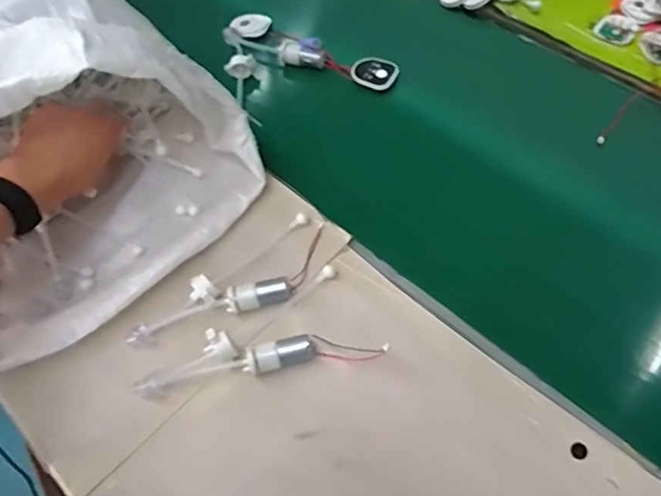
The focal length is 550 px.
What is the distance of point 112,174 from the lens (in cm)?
70.6

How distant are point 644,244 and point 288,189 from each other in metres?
0.404

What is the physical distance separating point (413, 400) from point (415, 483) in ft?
0.217

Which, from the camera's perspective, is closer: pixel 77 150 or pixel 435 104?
pixel 77 150

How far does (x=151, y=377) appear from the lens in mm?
531

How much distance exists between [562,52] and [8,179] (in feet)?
2.207

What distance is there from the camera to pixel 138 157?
28.33 inches

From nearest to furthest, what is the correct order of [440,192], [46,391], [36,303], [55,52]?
[55,52] < [46,391] < [36,303] < [440,192]

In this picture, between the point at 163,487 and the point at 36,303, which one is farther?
the point at 36,303

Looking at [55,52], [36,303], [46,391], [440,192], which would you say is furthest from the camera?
[440,192]

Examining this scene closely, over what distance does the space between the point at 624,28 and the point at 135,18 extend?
617mm

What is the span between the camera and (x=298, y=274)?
1.866ft

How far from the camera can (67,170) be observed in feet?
1.827

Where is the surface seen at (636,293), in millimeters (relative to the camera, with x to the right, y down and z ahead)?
(347, 51, 603)

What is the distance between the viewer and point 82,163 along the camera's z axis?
1.855 ft

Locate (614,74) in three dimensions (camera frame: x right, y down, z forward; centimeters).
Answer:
(37.0, -22.6, 69.4)

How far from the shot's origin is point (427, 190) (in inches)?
26.59

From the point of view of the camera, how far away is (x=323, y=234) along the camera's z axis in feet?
1.953

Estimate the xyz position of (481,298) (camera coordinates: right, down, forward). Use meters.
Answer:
(0.184, 0.061, 0.659)

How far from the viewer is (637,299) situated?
605 millimetres

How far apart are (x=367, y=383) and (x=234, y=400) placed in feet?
0.411

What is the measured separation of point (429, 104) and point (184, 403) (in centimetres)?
45.5

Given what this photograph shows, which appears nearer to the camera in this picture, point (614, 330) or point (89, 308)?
point (89, 308)
